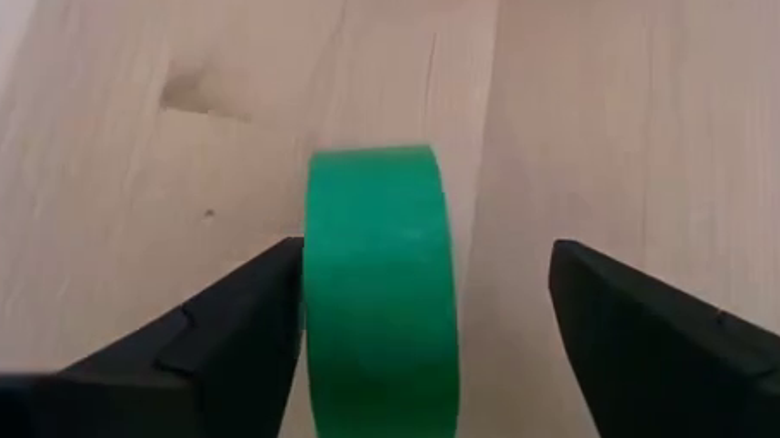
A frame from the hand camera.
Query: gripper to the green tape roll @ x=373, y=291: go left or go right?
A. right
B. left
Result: B
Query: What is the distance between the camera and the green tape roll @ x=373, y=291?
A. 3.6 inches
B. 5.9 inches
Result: A
